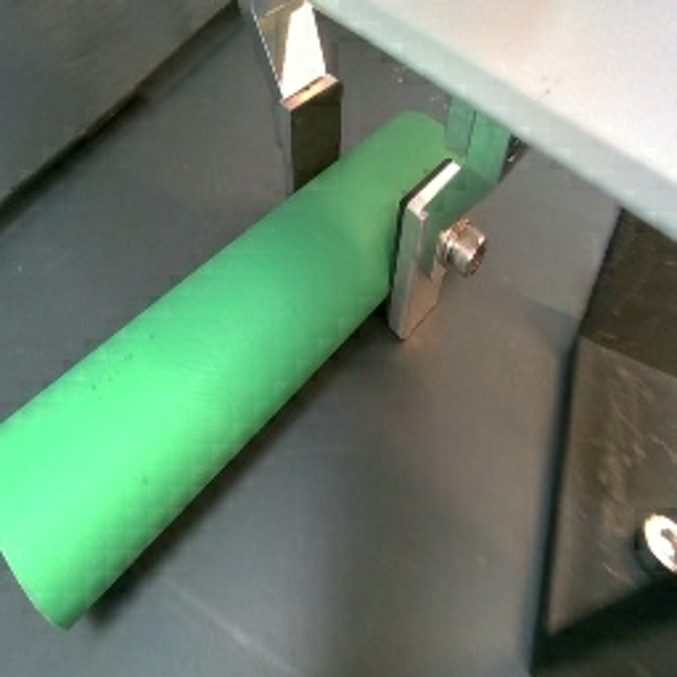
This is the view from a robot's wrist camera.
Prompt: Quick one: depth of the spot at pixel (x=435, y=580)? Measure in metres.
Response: 0.104 metres

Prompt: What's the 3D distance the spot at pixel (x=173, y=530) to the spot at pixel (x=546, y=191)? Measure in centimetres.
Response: 17.1 centimetres

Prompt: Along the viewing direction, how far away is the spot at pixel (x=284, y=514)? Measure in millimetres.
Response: 111 millimetres

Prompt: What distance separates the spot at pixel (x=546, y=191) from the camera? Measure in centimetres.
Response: 17.4 centimetres

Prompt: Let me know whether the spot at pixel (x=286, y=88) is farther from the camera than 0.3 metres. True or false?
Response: False

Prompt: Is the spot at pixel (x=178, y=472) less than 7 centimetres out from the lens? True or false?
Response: False

